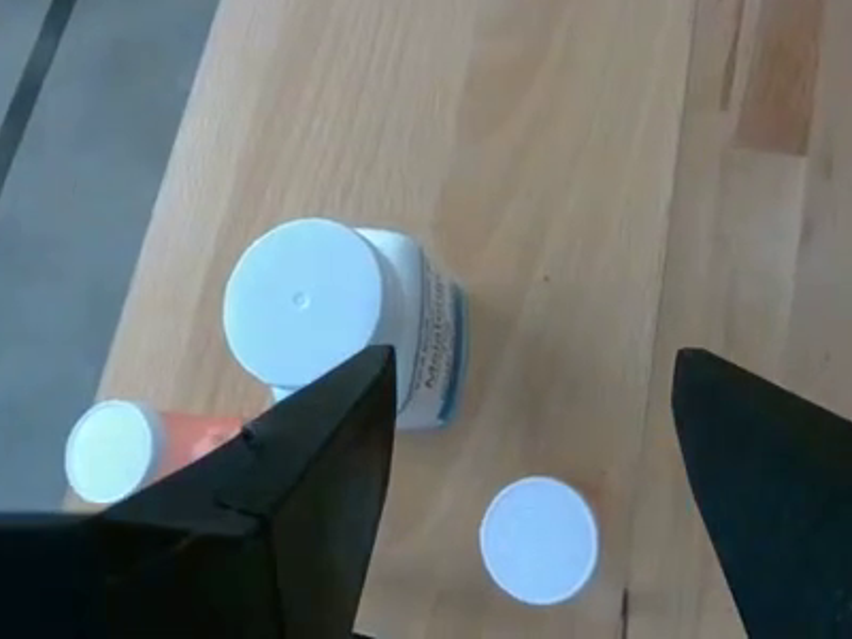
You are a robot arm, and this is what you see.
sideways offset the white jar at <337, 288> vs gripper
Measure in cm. 4.3 centimetres left.
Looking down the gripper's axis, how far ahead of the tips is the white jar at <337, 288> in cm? I'd say 4.5 centimetres.
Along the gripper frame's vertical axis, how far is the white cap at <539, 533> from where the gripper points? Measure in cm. It's 5.2 centimetres down in the gripper's frame.
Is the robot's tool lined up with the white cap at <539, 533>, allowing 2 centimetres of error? no
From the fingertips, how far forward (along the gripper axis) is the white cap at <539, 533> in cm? Looks like 2.4 centimetres.
